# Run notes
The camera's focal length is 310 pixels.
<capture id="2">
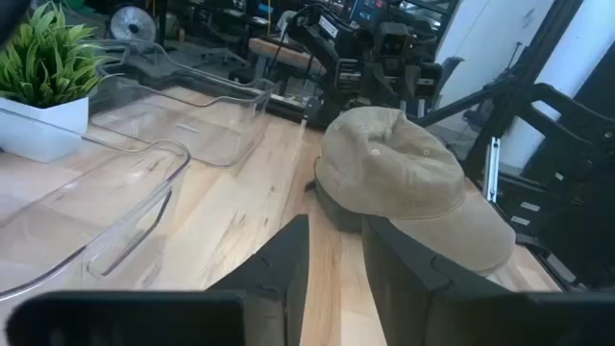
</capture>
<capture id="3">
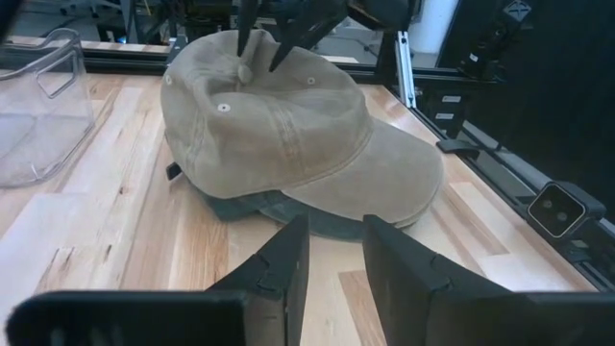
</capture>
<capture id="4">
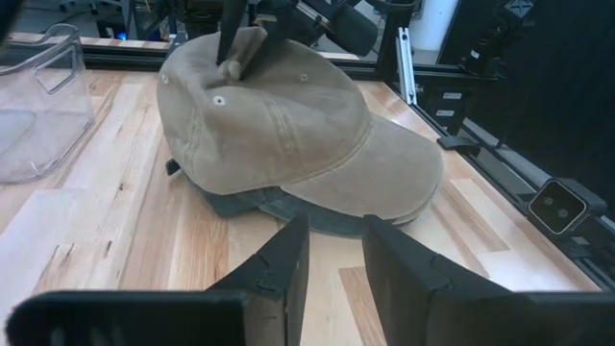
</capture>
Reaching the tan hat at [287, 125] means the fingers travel 3 centimetres to the left, 1 centimetre up and 14 centimetres forward.
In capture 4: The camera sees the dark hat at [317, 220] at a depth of 28 centimetres.
